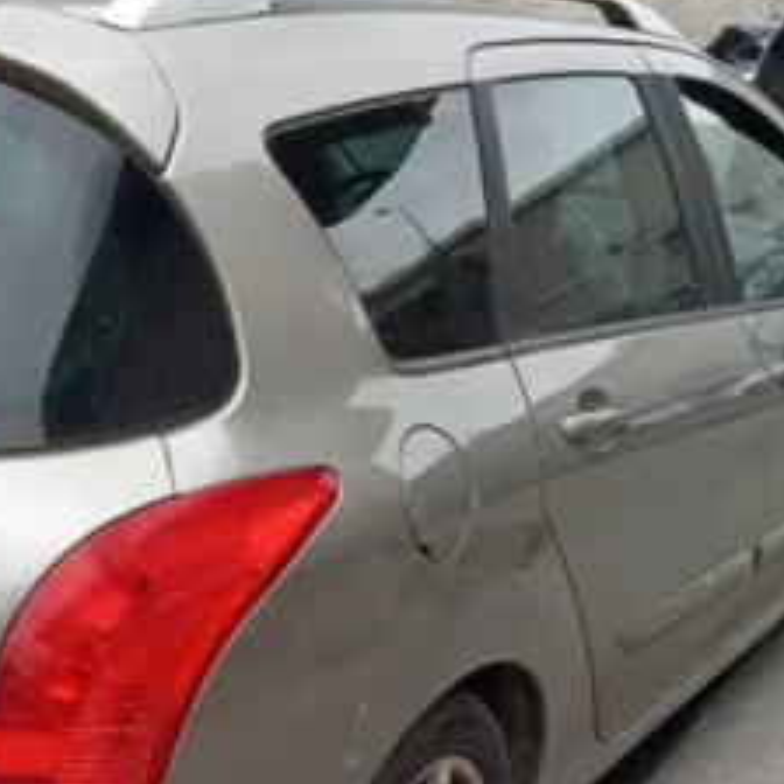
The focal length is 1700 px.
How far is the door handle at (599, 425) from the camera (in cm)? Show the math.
Endpoints: (562, 432), (630, 423)
Actual size ~ 10.3 cm
Apparent size = sqrt((630 - 562)**2 + (432 - 423)**2) = 69 px
Distance = focal length * actual size / apparent size = 1700 * 10.3 / 69 = 253.8 cm
